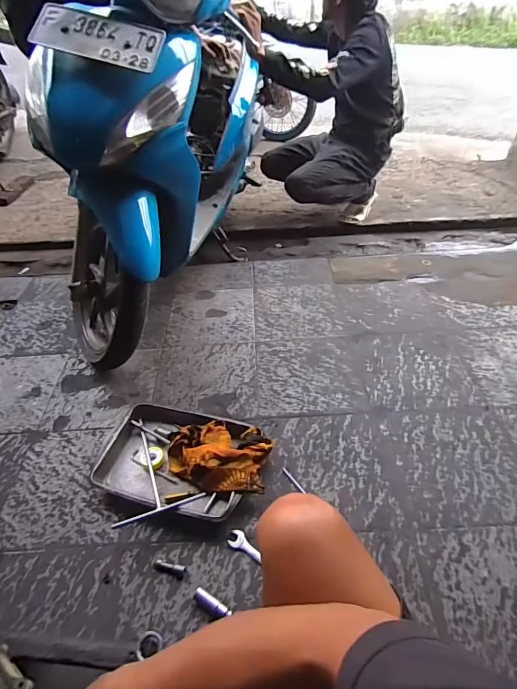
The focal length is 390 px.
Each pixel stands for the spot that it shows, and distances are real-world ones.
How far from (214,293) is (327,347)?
476 millimetres

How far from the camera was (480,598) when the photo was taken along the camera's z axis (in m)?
0.715

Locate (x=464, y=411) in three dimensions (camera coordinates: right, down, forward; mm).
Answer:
(530, 172, 1006)

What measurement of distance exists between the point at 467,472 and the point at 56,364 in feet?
3.806

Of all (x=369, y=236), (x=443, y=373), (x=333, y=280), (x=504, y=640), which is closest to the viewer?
(x=504, y=640)

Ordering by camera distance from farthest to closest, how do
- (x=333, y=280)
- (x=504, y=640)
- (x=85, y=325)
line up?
(x=333, y=280), (x=85, y=325), (x=504, y=640)

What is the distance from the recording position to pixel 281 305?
1.347 m

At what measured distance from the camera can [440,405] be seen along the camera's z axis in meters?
1.024

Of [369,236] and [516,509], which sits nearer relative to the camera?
[516,509]

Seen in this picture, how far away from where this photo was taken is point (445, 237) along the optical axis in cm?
168.0

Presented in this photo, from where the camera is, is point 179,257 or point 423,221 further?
point 423,221

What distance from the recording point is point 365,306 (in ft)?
4.322

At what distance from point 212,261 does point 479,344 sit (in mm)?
1007

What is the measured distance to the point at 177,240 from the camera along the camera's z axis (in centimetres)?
117.8

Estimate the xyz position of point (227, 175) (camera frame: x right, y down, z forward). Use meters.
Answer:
(-0.121, -0.664, 1.535)

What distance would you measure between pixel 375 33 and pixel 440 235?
2.626 feet

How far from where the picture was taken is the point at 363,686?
244 millimetres

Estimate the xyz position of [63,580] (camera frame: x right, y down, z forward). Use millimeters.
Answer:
(-385, 466, 772)

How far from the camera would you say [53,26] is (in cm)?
81.0

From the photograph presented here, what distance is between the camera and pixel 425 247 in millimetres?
1625

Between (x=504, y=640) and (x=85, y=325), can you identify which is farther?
(x=85, y=325)

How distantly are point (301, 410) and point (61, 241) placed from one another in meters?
1.461

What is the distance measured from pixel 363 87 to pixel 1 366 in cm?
154.5
